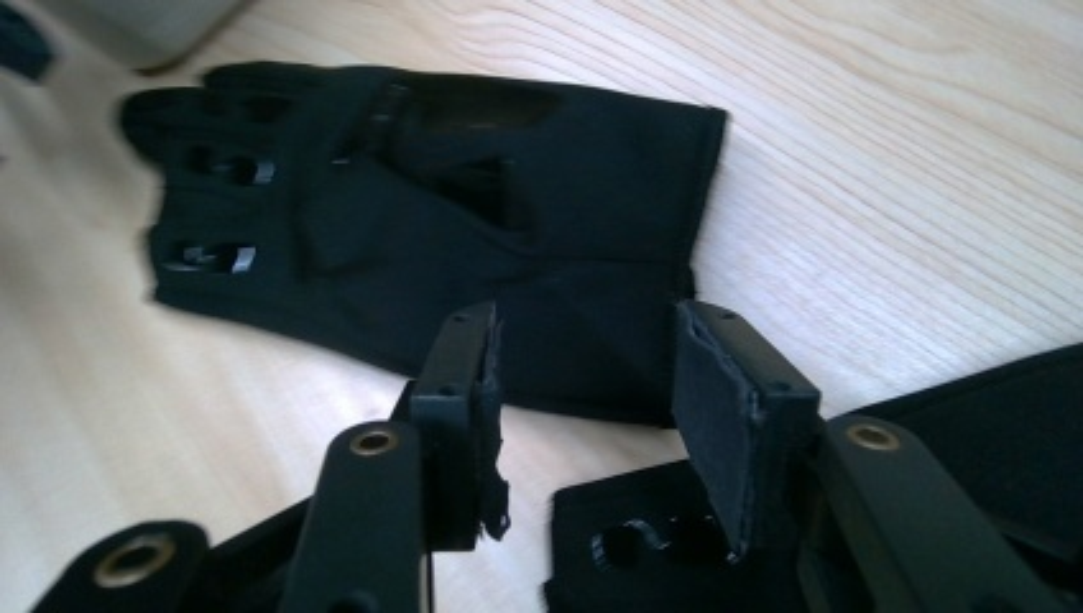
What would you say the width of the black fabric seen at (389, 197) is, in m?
0.093m.
